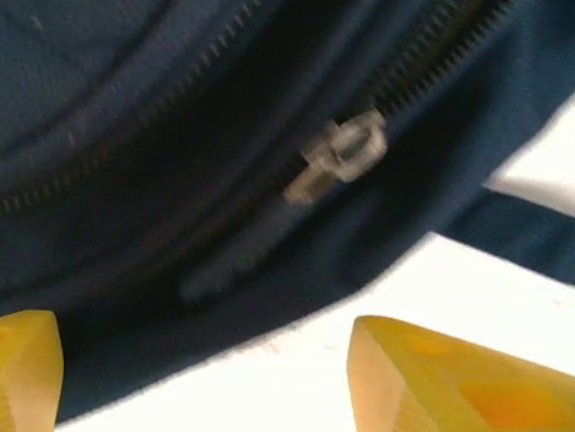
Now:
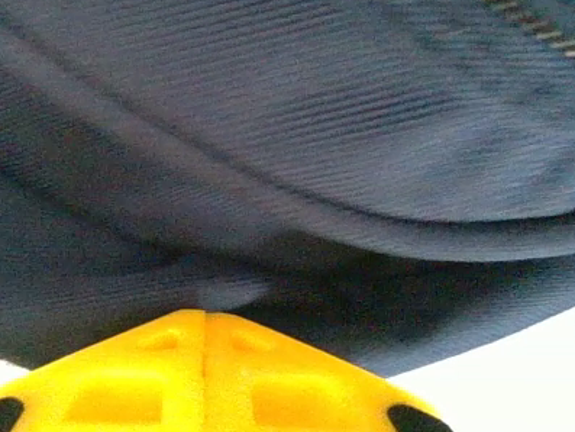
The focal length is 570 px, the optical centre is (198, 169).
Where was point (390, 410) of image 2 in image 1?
on the gripper
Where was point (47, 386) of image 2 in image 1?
on the gripper
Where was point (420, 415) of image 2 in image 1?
on the gripper
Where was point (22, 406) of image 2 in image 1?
on the gripper
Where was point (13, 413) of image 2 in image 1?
on the gripper
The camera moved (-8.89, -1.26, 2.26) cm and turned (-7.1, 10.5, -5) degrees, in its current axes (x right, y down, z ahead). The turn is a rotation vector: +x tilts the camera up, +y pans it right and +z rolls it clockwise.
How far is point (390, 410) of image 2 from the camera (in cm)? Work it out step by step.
Match in image 1: it moves with the camera, so can't triangulate
Estimated depth ≈ 6.2 cm
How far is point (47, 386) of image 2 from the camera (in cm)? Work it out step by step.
Match in image 1: it moves with the camera, so can't triangulate
Estimated depth ≈ 6.7 cm
